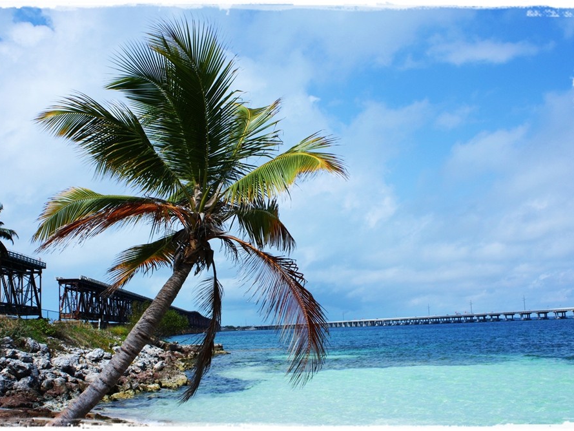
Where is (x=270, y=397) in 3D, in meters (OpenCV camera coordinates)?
(-0.71, 7.60, 20.26)

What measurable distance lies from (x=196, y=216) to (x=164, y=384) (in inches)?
686

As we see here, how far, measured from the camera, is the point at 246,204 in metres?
6.16

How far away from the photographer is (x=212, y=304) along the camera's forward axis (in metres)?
6.86

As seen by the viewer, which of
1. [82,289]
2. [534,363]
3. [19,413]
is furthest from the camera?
[82,289]

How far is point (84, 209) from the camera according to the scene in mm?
6020

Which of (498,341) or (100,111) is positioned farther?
(498,341)

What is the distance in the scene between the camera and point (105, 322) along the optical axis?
2146 inches

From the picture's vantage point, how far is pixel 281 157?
20.2ft

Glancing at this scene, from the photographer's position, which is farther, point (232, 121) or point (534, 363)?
point (534, 363)

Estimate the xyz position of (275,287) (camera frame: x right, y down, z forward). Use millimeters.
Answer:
(-147, 891, 6010)

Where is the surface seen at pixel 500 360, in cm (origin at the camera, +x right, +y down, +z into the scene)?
(1572, 1073, 3613)

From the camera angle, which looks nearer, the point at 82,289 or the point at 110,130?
the point at 110,130

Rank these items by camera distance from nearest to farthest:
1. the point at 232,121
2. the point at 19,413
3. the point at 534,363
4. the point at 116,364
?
the point at 116,364 < the point at 232,121 < the point at 19,413 < the point at 534,363

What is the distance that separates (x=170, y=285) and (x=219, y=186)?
1514mm

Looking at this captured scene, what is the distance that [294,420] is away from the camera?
15832mm

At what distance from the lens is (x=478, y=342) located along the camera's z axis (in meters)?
61.0

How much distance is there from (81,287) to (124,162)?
4860cm

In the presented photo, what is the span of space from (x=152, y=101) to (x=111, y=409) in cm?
1222

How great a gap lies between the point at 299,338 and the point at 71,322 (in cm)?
2687

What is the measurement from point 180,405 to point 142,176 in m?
13.4

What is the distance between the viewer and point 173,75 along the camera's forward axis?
236 inches

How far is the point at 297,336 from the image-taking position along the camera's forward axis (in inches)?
228
